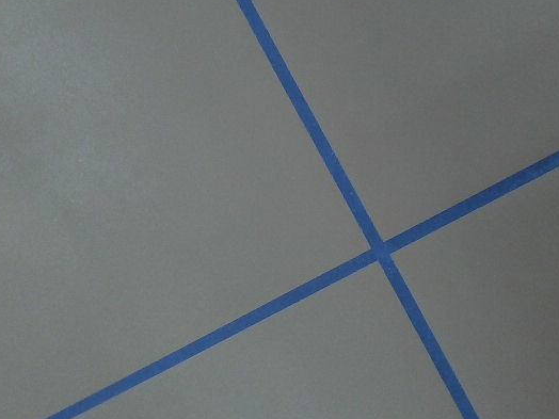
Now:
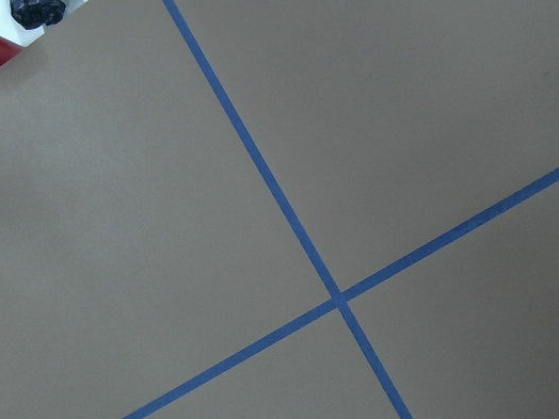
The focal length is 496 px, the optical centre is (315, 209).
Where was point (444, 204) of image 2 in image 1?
[520, 135]
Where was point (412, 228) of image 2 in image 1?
[478, 164]
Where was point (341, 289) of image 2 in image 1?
[384, 238]
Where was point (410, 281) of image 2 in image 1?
[471, 231]
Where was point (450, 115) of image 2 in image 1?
[535, 21]
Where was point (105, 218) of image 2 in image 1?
[84, 142]
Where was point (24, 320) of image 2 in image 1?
out of view
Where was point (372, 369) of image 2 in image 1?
[419, 335]
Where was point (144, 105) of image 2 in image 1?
out of view
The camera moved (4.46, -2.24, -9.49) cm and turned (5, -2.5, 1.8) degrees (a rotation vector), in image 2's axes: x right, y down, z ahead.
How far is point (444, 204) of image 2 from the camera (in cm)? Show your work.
Same point in image 1: (520, 135)
Lens distortion: small
With the camera's turn undone = (520, 135) rotated by (-5, 2.5, -1.8) degrees = (542, 171)
Parallax in x = 542 − 444 = 98 px
Pixels from centre = 542 − 315 = 227 px
Depth = (focal length × move right − pixels from centre × move ahead) / parallax = (496 × 4.46 − 227 × (-9.49)) / 98 = (2212.16 − (-2154.23)) / 98 = 4366.39 / 98 = 44.6 cm
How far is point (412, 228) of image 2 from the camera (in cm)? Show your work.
Same point in image 1: (478, 164)
Lens distortion: small
With the camera's turn undone = (478, 164) rotated by (-5, 2.5, -1.8) degrees = (501, 202)
Parallax in x = 501 − 412 = 89 px
Pixels from centre = 501 − 315 = 186 px
Depth = (focal length × move right − pixels from centre × move ahead) / parallax = (496 × 4.46 − 186 × (-9.49)) / 89 = (2212.16 − (-1765.14)) / 89 = 3977.3 / 89 = 44.7 cm
